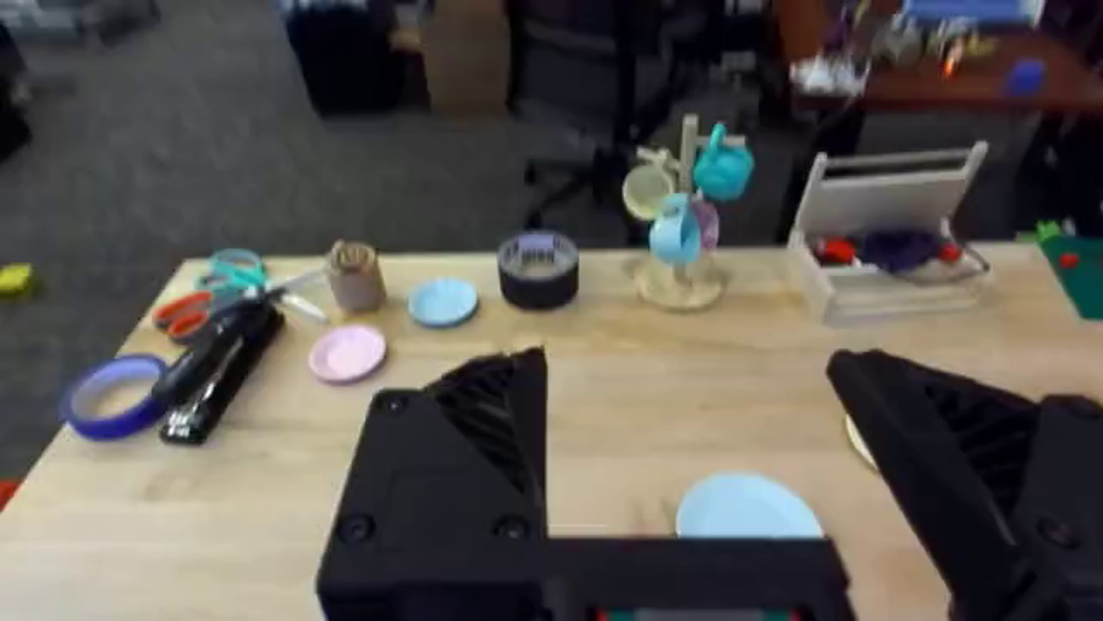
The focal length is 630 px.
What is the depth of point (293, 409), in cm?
62.4
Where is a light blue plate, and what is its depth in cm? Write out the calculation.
Location: (442, 304)
Edge pixels: (409, 302), (476, 302)
Apparent size = 476 - 409 = 67 px
Physical size ≈ 7.8 cm
Distance = focal length * physical size / apparent size = 630 * 7.8 / 67 = 73.3 cm
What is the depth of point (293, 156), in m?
3.017
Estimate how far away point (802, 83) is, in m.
1.429
